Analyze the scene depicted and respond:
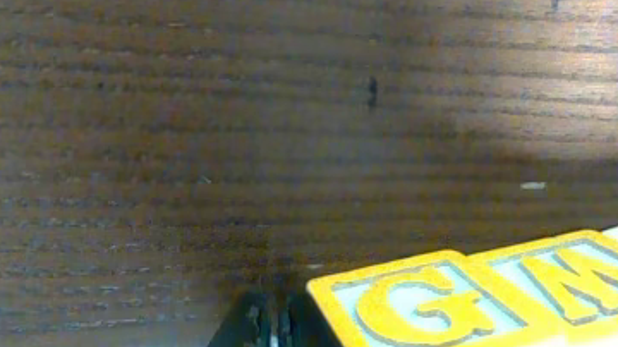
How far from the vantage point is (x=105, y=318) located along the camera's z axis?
91 mm

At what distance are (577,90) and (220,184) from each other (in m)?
0.068

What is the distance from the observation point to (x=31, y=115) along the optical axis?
78 millimetres

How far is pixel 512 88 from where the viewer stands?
0.101m

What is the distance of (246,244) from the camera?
94 mm

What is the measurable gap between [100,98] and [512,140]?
72 millimetres

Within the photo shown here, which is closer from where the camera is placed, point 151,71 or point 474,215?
point 151,71

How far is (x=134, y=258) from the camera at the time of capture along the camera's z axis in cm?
8.9

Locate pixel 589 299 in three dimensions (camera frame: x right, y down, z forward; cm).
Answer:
(4.3, 1.9, 9.0)

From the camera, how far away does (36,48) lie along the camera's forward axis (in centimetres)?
7.6

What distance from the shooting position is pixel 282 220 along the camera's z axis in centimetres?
9.5

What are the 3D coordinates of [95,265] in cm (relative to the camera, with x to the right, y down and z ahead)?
(-3.4, 1.4, 8.8)

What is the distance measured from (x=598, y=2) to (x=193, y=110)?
0.246ft

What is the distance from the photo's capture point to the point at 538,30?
3.89 inches

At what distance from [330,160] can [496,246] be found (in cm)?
3.9

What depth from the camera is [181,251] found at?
0.091 m

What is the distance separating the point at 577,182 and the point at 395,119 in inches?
1.64

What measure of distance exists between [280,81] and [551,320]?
0.054m

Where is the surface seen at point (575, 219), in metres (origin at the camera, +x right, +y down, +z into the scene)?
(0.052, 0.009, 0.113)

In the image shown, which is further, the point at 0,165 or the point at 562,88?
the point at 562,88

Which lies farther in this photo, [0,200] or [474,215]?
[474,215]
